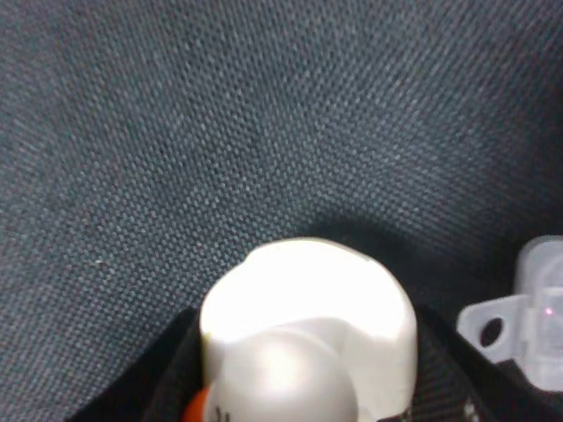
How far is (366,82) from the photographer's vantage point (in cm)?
12.7

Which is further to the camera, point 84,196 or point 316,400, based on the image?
point 84,196

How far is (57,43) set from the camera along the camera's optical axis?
0.412 feet

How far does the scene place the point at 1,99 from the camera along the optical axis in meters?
0.129

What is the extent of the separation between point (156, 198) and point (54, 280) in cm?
3.5

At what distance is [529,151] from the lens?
131 mm

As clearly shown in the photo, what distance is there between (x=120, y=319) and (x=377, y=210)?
0.241 ft

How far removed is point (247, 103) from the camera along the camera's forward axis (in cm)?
12.9

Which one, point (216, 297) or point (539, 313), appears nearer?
point (216, 297)

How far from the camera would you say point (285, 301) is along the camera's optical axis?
3.94 inches

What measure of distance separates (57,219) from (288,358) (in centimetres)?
7.6

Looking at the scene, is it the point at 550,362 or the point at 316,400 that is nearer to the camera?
the point at 316,400

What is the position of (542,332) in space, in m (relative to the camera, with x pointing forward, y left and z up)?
(0.127, -0.061, -0.028)

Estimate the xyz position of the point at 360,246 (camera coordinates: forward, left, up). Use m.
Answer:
(0.137, -0.020, -0.009)

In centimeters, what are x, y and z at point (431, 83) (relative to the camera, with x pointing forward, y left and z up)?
(12.7, -3.5, 3.0)

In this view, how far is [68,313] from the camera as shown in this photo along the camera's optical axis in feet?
0.472

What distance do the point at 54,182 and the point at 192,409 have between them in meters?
0.071

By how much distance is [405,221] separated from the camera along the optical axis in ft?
0.446

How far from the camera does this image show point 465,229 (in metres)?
0.136

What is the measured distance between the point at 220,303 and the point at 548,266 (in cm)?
7.6

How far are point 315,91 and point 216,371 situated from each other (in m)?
0.067
